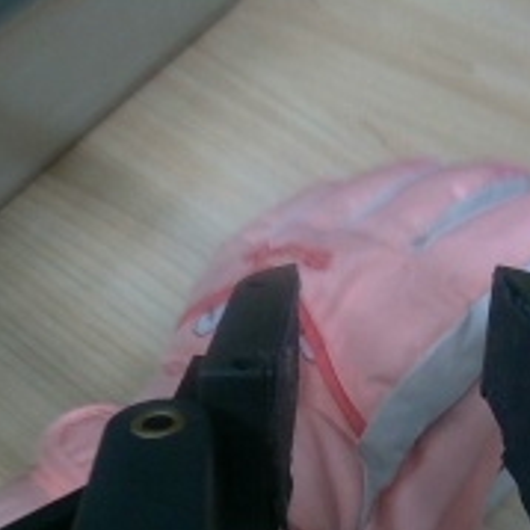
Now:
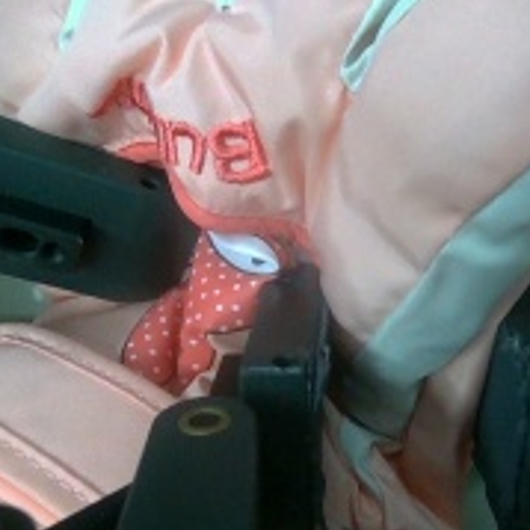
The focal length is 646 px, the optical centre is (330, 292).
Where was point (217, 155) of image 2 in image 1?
moved
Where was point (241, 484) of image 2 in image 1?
on the gripper
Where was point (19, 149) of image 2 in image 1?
moved
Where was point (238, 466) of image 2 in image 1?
on the gripper
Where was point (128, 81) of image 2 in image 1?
moved
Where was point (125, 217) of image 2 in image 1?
moved
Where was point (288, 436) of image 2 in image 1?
on the gripper
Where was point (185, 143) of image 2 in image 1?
moved
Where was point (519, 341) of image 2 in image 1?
on the gripper
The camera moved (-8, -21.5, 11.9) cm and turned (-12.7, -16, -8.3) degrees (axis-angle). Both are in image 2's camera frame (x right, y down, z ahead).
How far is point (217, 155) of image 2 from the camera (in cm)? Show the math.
Same point in image 1: it moved, so can't triangulate
Depth by eye ~ 8.2 cm
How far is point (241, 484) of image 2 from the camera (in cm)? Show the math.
Same point in image 1: it moves with the camera, so can't triangulate
Depth by eye ~ 5.7 cm
